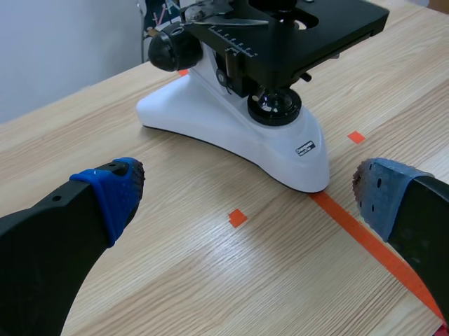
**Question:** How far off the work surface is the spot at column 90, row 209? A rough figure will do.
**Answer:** It's 230 mm up.

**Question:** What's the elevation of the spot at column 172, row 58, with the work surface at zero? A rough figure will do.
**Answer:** Its height is 126 mm.

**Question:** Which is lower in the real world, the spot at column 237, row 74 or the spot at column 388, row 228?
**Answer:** The spot at column 237, row 74 is lower.

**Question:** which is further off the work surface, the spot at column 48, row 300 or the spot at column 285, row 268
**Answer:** The spot at column 48, row 300 is higher.

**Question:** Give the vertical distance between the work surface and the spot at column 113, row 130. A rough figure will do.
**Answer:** Its height is 0 mm.

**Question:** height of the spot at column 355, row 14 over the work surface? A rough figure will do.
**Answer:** It's 185 mm up.

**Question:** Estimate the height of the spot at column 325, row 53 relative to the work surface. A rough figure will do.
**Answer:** It's 177 mm up.

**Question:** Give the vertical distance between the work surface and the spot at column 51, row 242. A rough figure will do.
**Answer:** It's 239 mm up.

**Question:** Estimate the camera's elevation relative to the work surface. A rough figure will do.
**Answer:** It's 303 mm up.

